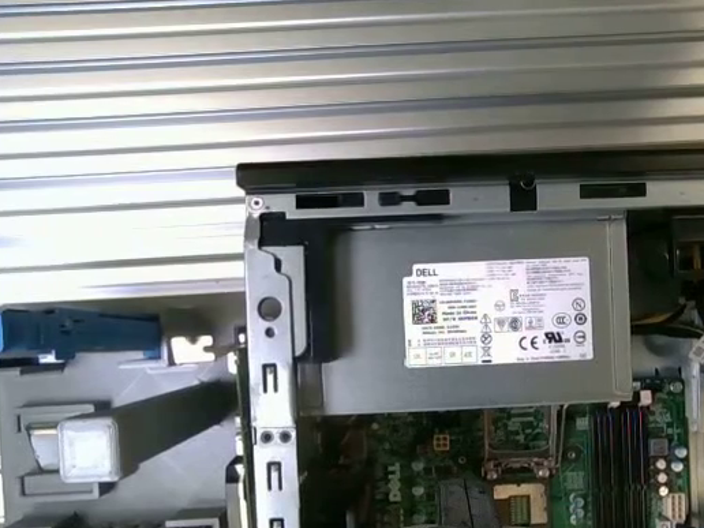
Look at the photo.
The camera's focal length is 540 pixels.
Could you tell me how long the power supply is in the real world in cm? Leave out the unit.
12.1
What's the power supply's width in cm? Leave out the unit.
7.7
